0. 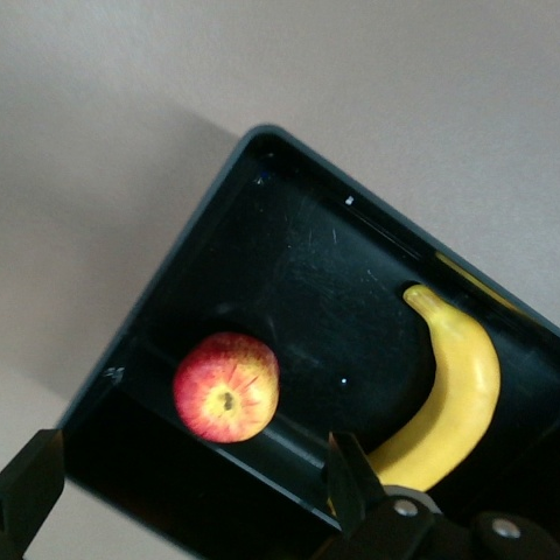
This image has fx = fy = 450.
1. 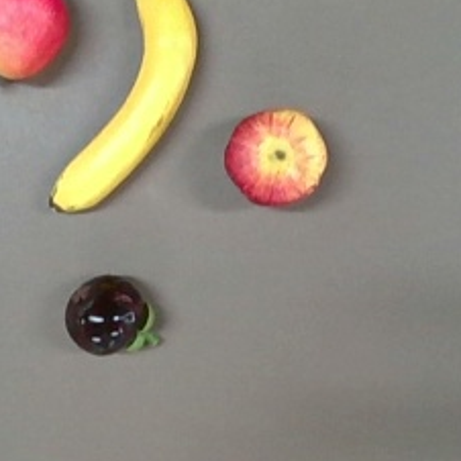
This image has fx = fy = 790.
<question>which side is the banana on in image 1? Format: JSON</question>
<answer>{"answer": "left"}</answer>
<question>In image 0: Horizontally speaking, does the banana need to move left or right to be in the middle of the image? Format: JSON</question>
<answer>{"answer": "left"}</answer>
